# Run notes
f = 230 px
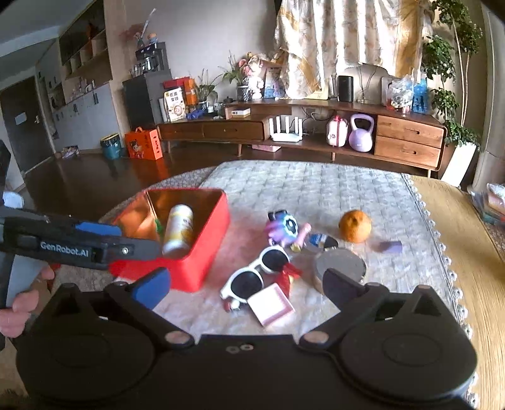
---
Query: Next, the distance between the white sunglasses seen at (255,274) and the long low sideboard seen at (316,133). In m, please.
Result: 1.790 metres
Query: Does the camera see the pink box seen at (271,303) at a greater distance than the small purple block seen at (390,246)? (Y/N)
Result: N
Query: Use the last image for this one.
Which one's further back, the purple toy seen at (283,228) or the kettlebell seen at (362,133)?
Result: The kettlebell
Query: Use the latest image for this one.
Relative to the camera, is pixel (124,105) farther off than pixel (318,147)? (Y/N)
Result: Y
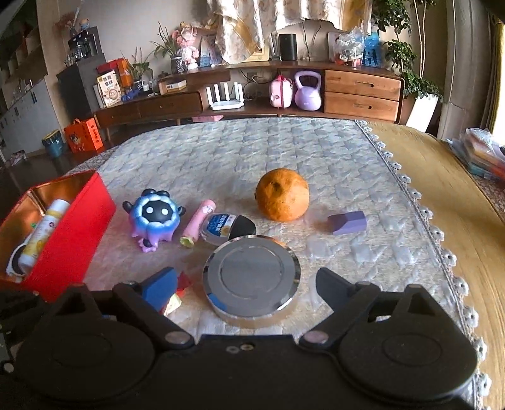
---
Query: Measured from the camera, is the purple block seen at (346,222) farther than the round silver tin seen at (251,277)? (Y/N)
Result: Y
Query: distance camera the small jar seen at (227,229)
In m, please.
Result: 0.219 metres
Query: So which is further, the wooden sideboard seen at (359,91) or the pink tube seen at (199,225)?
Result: The wooden sideboard
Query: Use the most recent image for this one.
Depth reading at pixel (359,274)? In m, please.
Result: 0.183 metres
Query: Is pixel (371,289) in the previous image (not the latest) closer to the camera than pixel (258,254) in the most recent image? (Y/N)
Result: Y
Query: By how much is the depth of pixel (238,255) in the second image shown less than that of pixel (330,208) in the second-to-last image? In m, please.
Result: 0.257 metres
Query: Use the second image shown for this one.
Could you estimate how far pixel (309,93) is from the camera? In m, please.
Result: 1.294 metres
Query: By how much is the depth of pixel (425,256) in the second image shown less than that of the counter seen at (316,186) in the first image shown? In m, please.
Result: 0.332 metres
